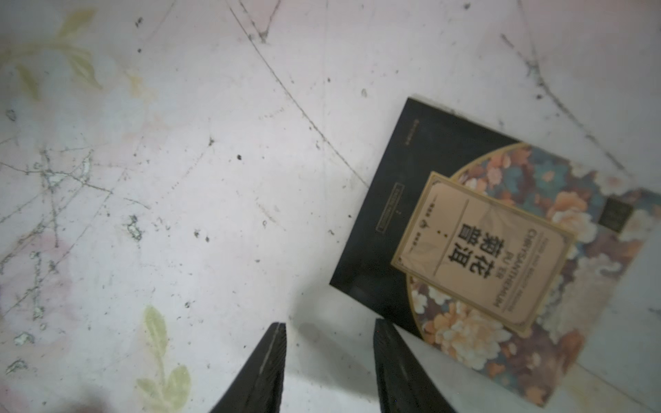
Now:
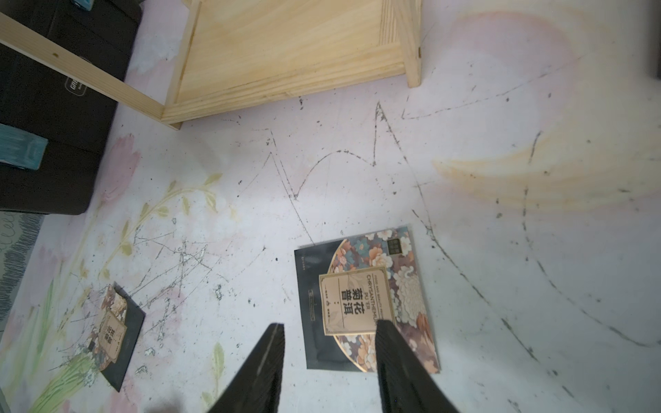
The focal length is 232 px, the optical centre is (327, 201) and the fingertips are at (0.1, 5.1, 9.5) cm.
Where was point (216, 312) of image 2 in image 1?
[136, 260]
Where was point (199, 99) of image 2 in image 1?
out of view
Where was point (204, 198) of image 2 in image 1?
[67, 64]
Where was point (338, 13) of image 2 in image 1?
out of view
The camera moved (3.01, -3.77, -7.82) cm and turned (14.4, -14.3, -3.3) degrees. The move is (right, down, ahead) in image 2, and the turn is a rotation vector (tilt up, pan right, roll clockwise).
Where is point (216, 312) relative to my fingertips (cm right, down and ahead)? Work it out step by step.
Match in image 1: (136, 260)
Lens distortion: small
Corrected for the turn = (136, 260) rotated by (-14.4, 14.3, 3.3) degrees = (203, 303)
Disparity in x = 203 − 216 = -13 px
Pixels from centre = 203 − 327 = -124 px
Depth = (focal length × move right − pixels from centre × move ahead) / disparity = (232 × 3.01 − (-124) × (-7.82)) / (-13) = (698.32 − 969.68) / (-13) = -271.36 / (-13) = 20.9 cm
Right of the camera ≈ -10.0 cm
Down from the camera ≈ 9.3 cm
Offset = (right, down, depth) − fingertips = (-10.0, 9.3, 20.9) − (0.1, 5.1, 9.5) = (-10.1, 4.2, 11.4) cm
If I closed now, would that point be between the fingertips? no
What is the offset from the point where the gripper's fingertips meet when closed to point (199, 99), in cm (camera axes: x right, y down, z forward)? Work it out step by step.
Match in image 1: out of view, so can't triangulate
Depth by eye ≈ 25.7 cm
Right of the camera ≈ -14.2 cm
Down from the camera ≈ -10.6 cm
Offset = (right, down, depth) − fingertips = (-14.2, -10.6, 25.7) − (0.1, 5.1, 9.5) = (-14.3, -15.7, 16.2) cm
If I closed now, would that point be between the fingertips? no
